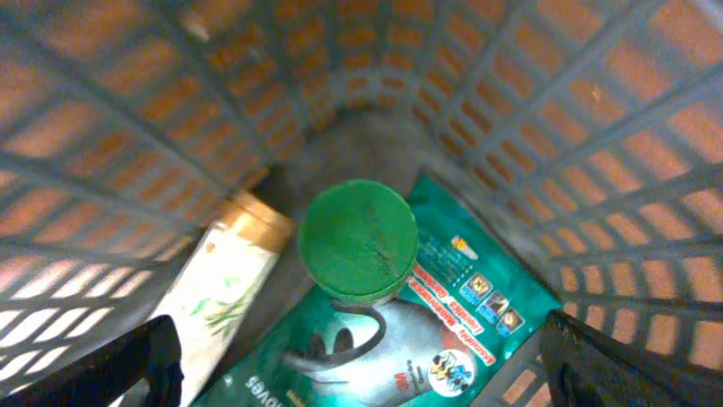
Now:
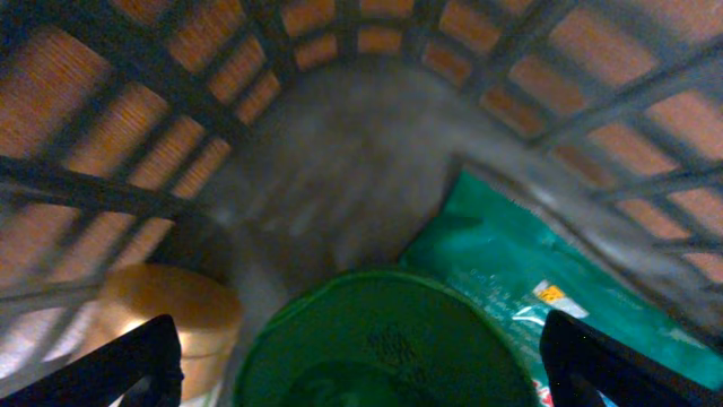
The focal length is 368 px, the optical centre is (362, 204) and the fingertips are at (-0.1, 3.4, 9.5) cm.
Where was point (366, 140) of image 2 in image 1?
[374, 151]
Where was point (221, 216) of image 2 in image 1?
[290, 178]
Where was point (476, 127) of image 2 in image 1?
[434, 152]
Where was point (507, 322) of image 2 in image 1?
[435, 258]
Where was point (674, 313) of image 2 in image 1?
[532, 272]
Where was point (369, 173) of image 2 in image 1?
[373, 170]
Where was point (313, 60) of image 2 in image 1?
[354, 106]
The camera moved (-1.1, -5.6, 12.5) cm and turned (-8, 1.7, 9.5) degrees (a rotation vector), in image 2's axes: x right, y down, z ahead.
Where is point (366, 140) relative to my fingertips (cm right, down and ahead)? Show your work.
Match in image 1: (374, 151)
Lens distortion: small
Without the rotation = (374, 151) rotated by (8, -1.7, -9.5) degrees = (350, 97)
Parallax in y = 97 − 140 = -43 px
Pixels from centre = 97 − 204 = -107 px
Depth = (focal length × move down − pixels from centre × move ahead) / parallax = (368 × (-5.6) − (-107) × 12.5) / (-43) = (-2060.8 − (-1337.5)) / (-43) = -723.3 / (-43) = 16.8 cm
Right of the camera = (x − centre x) × depth / focal length = (366 − 362) × 16.8 / 368 = 0.2 cm
Down from the camera = (y − centre y) × depth / focal length = (140 − 204) × 16.8 / 368 = -2.9 cm
Offset = (right, down, depth) − fingertips = (0.2, -2.9, 16.8) − (-0.1, 3.4, 9.5) = (0.3, -6.3, 7.3) cm
Would closing now pinch that exact spot? no
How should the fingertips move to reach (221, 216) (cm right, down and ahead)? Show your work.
Match in image 1: (290, 178)
Lens distortion: small
Without the rotation = (290, 178) rotated by (8, -1.7, -9.5) degrees = (270, 139)
Parallax in y = 139 − 216 = -77 px
Pixels from centre = 139 − 204 = -65 px
Depth = (focal length × move down − pixels from centre × move ahead) / parallax = (368 × (-5.6) − (-65) × 12.5) / (-77) = (-2060.8 − (-812.5)) / (-77) = -1248.3 / (-77) = 16.2 cm
Right of the camera = (x − centre x) × depth / focal length = (221 − 362) × 16.2 / 368 = -6.2 cm
Down from the camera = (y − centre y) × depth / focal length = (216 − 204) × 16.2 / 368 = 0.5 cm
Offset = (right, down, depth) − fingertips = (-6.2, 0.5, 16.2) − (-0.1, 3.4, 9.5) = (-6.1, -2.9, 6.7) cm
Would closing now pinch that exact spot? no
